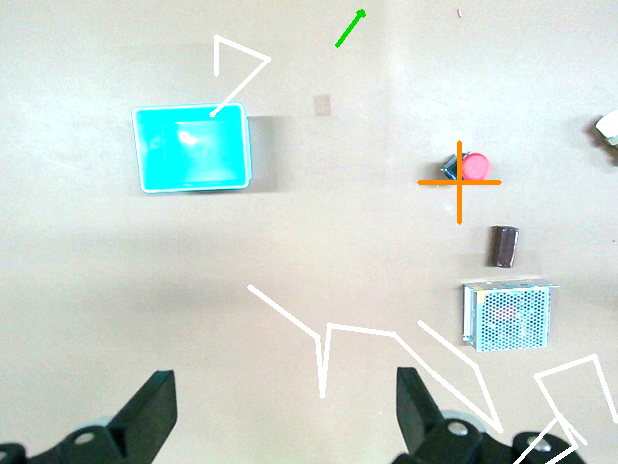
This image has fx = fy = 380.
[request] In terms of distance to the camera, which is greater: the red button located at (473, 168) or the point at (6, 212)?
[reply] the point at (6, 212)
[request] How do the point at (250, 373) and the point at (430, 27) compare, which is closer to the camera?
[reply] the point at (430, 27)
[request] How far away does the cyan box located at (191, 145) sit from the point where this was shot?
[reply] about 0.555 m
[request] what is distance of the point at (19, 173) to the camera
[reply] about 0.561 m
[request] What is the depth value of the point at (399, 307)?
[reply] about 0.599 m
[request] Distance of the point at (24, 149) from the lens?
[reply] about 0.555 m
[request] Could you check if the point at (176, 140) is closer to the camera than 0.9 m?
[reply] yes
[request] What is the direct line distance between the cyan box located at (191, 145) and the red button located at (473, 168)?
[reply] about 0.398 m
